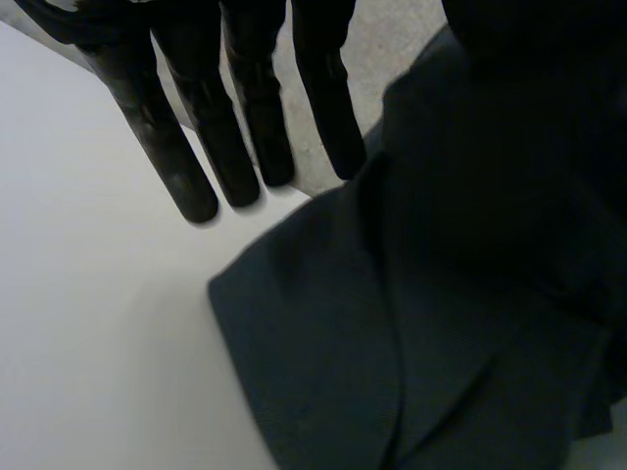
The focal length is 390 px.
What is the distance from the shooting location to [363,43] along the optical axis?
1.484ft

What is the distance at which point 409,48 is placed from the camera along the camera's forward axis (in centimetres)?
45.8

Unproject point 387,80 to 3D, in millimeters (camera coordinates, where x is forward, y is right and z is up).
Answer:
(471, 90, 194)

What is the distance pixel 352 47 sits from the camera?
45.3 cm

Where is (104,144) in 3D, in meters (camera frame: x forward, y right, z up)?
(0.372, -0.205, 0.092)

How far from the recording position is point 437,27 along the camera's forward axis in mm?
451

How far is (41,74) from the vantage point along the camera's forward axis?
0.384 metres

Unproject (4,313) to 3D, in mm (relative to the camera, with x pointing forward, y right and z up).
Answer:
(236, -192, -47)

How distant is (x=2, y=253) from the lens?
26.0 cm

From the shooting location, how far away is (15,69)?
373 mm

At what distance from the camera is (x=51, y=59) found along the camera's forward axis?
402 mm

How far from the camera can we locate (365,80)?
0.469 m
